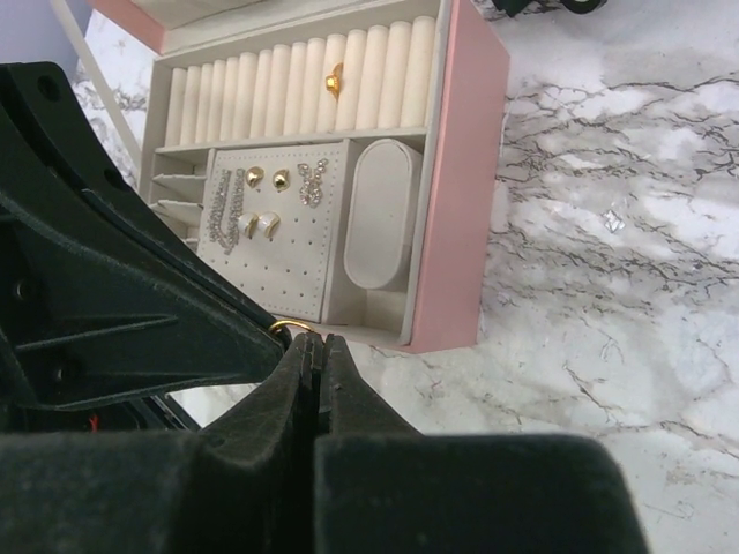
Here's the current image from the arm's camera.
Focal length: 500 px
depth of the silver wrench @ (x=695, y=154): Silver wrench not found
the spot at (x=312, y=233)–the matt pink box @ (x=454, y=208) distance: 76 mm
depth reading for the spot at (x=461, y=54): 238 mm
